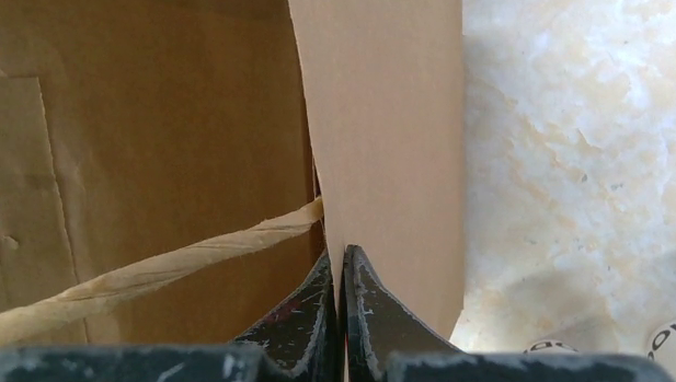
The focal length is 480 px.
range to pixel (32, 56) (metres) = 0.17
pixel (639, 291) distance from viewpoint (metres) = 0.38
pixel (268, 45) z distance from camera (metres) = 0.28
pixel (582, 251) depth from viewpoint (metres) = 0.39
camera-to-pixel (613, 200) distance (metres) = 0.38
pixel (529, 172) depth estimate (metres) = 0.40
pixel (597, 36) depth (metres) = 0.38
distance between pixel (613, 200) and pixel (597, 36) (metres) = 0.14
